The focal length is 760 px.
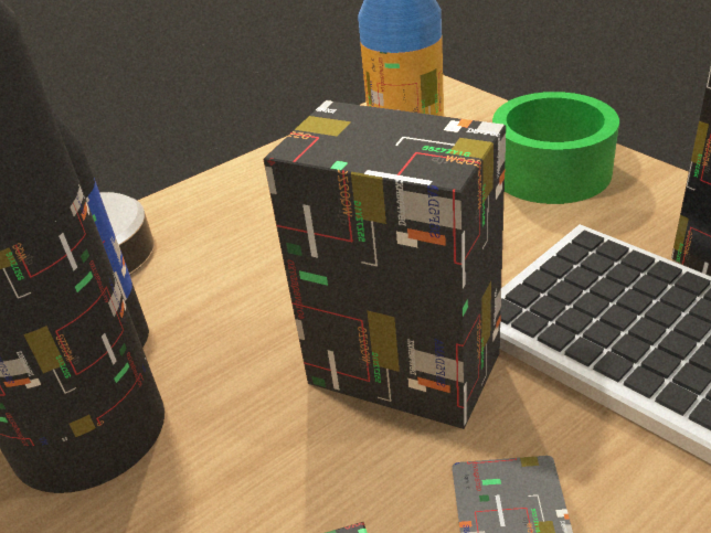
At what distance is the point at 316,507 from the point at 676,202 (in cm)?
36.5

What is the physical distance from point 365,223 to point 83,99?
2440 millimetres

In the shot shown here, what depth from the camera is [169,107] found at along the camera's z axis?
245.0 cm

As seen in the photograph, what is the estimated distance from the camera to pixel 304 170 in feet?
1.167

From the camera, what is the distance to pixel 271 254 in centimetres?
56.8

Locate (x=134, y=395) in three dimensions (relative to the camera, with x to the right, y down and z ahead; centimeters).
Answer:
(-11.8, 6.9, 40.8)

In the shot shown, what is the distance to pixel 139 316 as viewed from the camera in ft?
1.622

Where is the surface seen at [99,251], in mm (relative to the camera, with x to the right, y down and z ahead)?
(-124, -7, 373)

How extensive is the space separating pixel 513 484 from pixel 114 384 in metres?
0.212

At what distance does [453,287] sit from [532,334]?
0.369ft

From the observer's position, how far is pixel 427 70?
58.1 cm

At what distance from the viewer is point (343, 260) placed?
380 mm

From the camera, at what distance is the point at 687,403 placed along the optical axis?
39.4cm

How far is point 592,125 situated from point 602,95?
1759 mm

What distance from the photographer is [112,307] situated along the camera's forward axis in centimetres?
38.2

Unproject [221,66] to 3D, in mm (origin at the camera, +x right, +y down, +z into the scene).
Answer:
(-467, -697, 2680)

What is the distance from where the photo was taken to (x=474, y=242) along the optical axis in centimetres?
35.7
